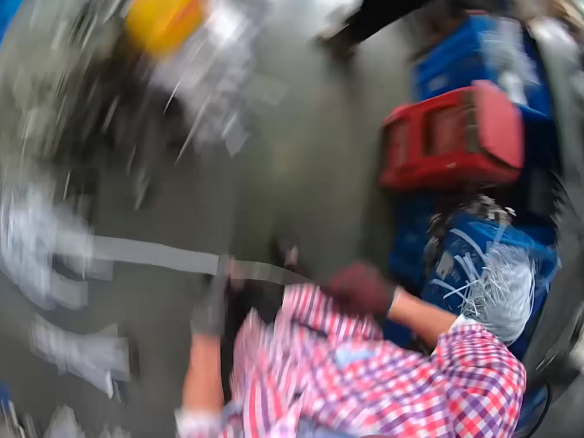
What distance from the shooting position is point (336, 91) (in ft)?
4.439

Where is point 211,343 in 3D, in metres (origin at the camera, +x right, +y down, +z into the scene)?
(-0.119, 0.197, 0.370)

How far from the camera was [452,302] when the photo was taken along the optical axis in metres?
0.742

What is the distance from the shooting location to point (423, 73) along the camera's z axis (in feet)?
3.674

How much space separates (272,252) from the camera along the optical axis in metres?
1.266

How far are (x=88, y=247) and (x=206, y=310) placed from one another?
1.090ft

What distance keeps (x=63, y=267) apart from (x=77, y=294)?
7.5 centimetres

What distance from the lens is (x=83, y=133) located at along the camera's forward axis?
325mm

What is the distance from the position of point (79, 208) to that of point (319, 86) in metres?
1.318

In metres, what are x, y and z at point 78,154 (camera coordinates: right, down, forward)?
(-0.414, -0.123, 0.384)

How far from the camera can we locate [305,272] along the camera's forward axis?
1.242m

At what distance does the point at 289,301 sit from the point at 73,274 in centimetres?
50.9

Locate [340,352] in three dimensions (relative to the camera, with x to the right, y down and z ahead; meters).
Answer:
(0.065, 0.167, 0.300)

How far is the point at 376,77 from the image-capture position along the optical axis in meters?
1.313

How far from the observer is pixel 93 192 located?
43.0cm

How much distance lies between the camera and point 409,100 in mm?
1257
